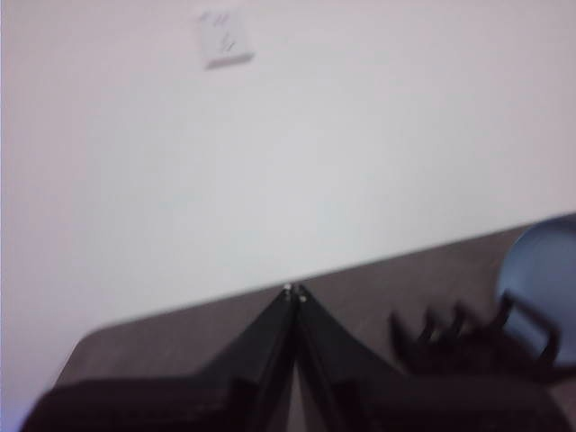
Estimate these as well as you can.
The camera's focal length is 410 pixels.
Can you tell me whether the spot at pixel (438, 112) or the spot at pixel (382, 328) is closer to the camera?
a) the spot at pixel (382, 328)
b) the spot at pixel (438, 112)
a)
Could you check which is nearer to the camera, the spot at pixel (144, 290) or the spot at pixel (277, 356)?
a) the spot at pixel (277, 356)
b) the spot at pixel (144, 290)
a)
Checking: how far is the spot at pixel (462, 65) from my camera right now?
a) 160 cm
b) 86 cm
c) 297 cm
b)
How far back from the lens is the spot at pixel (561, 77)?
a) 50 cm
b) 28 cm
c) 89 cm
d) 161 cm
c)
